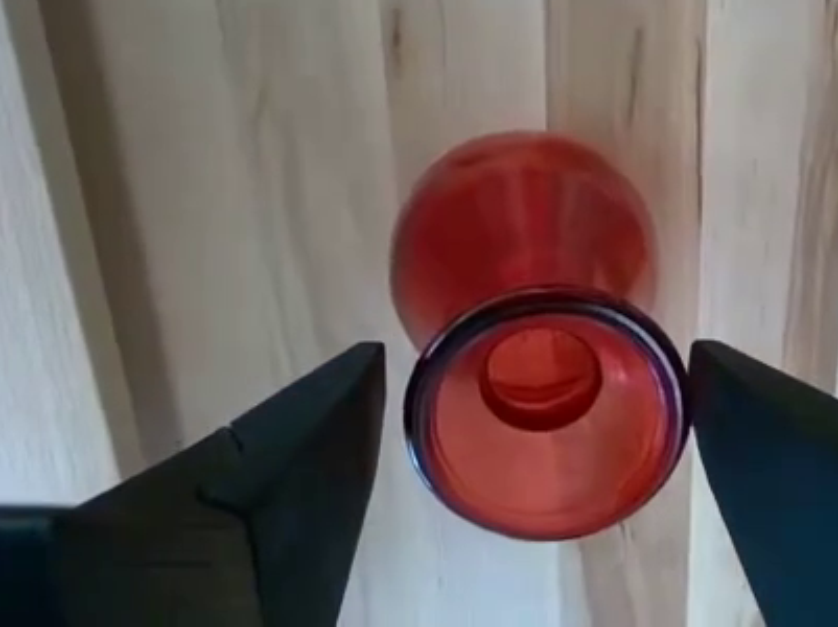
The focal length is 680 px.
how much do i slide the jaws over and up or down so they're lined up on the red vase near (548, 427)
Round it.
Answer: 0 cm right, 1 cm down
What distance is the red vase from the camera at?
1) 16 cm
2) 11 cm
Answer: 2
